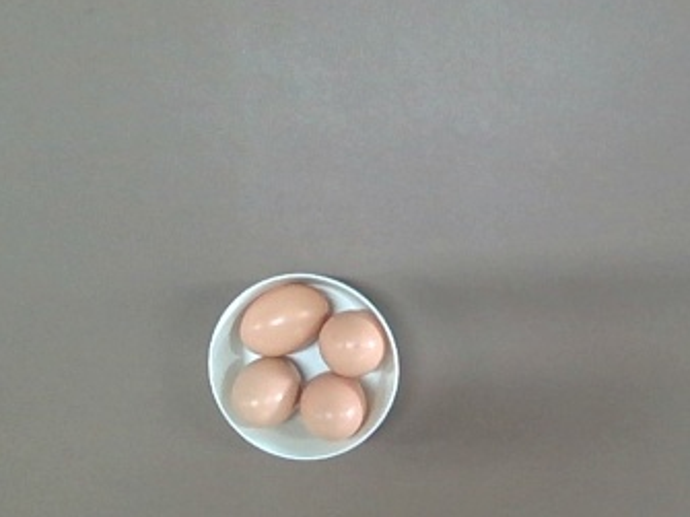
Input: Before I do anything, I need to know how wide the egg bowl is. Tell me briefly.
Output: About 12 cm, judging by the image.
Input: In this picture, how far from the camera is the egg bowl? Answer in a sentence.
Output: The depth is 51 cm.
